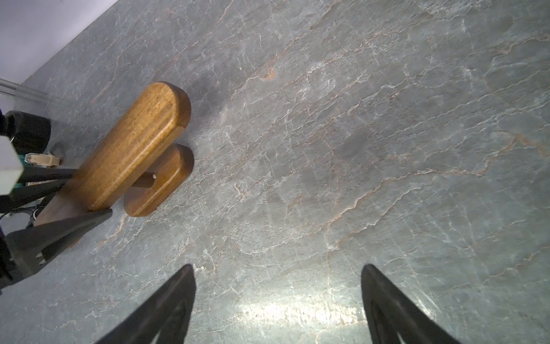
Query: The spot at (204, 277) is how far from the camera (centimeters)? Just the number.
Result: 23.8
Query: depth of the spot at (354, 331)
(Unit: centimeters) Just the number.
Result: 17.2
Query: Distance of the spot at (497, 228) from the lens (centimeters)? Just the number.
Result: 14.7
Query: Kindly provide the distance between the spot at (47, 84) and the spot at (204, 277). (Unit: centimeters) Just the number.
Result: 63.1
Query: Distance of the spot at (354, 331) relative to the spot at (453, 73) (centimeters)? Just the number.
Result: 23.1
